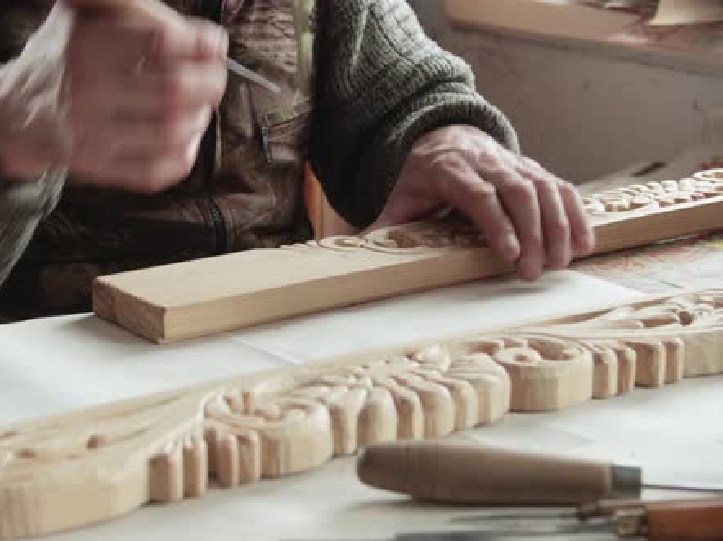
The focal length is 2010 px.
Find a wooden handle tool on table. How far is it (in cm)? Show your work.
Location: (493, 474)
Edges: (359, 464), (640, 487)
Span in pixels = √((640 − 359)² + (487 − 464)²) = 282 px
Physical span ≈ 13.0 cm
Depth = focal length × physical span ÷ span in pixels = 2010 × 13.0 ÷ 282 = 92.7 cm
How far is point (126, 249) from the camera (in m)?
1.348
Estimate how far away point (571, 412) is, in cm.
104.0
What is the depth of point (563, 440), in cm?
101.0
